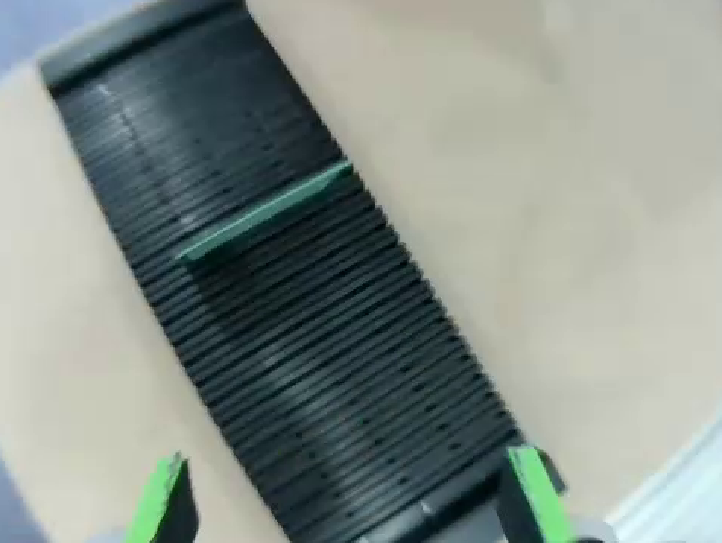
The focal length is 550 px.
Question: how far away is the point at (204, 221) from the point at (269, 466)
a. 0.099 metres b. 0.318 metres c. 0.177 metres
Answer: c

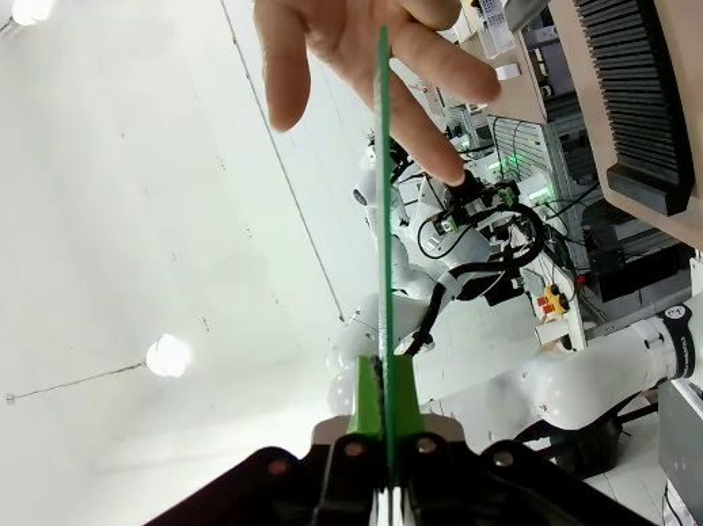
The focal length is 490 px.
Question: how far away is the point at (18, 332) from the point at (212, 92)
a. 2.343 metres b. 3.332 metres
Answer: b

